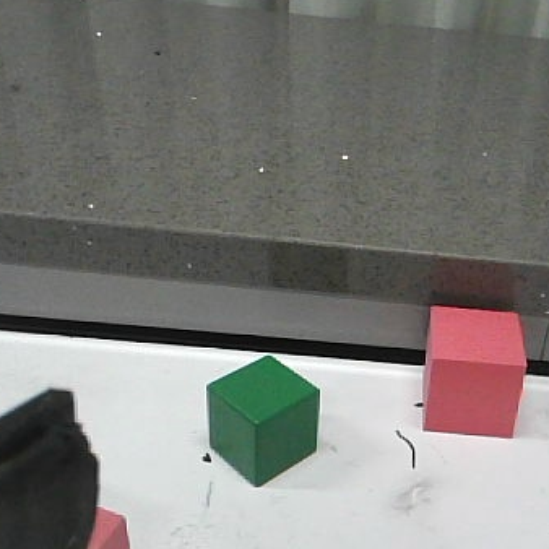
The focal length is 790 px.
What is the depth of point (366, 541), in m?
0.439
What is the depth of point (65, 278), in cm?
56.0
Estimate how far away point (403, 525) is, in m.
0.451
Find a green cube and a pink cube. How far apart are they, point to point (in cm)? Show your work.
Green cube: pixel (263, 408), depth: about 45.3 cm
Pink cube: pixel (476, 364), depth: about 48.9 cm
Offset in the image plane: about 12.7 cm
Depth offset = 48.9 - 45.3 = 3.6 cm
Total distance = sqrt(offset in the image plane^2 + depth offset^2) = sqrt(12.7^2 + 3.6^2) = 13.2 cm
